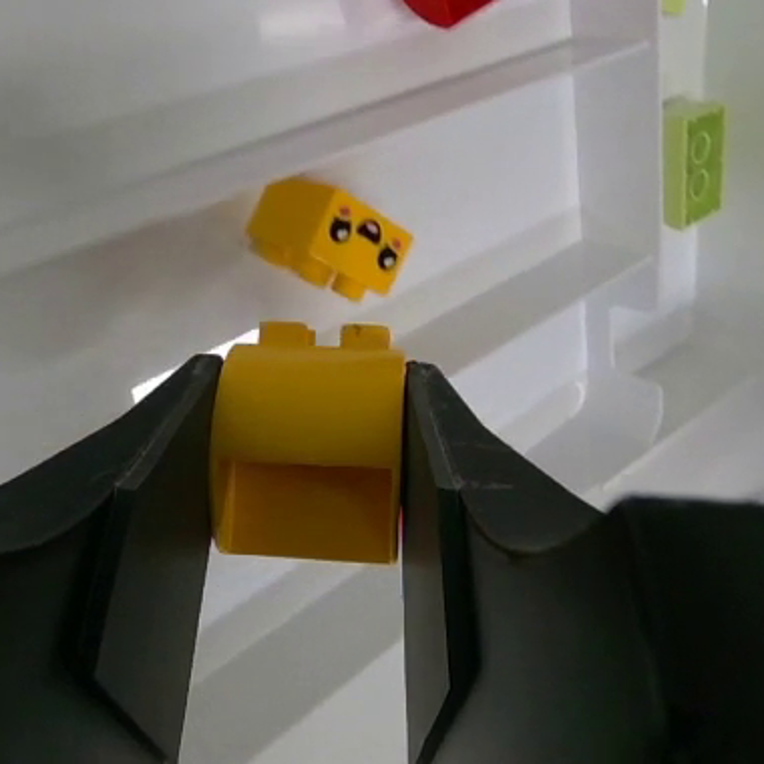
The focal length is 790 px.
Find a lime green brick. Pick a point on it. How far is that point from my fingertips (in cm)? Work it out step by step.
Where the fingertips would meet: pixel (299, 377), depth ≈ 14.9 cm
Lime green brick: pixel (690, 121), depth ≈ 31.6 cm
Ahead = object depth − fingertip depth = 31.6 − 14.9 = 16.7 cm
Right of the fingertips ≈ 15.0 cm
Down from the fingertips ≈ -8.4 cm
Total distance = √(ahead² + right² + down²) = √(16.7² + 15.0² + (-8.4)²) = 24.0 cm
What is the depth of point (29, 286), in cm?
19.1
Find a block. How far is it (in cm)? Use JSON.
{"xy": [306, 421], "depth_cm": 12.9}
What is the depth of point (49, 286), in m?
0.194
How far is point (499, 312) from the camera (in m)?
0.299
